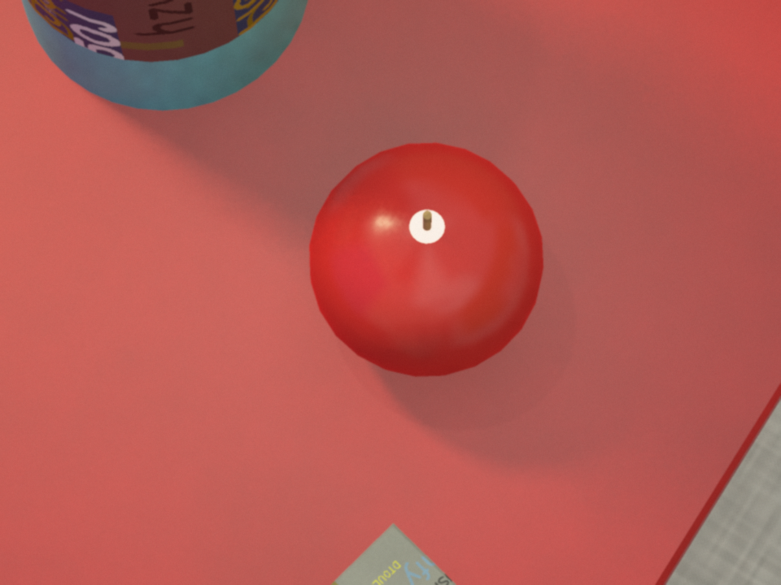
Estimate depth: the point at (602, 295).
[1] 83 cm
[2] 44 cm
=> [1]
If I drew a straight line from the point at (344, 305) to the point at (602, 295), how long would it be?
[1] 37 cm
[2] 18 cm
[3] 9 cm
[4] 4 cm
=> [3]
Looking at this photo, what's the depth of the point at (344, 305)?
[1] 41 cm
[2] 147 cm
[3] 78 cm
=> [3]
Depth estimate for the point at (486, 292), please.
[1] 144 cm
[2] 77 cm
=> [2]
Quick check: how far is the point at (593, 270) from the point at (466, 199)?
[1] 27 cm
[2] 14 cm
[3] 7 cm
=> [3]
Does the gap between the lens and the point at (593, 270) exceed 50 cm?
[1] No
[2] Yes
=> [2]
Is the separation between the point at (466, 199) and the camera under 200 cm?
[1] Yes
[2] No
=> [1]
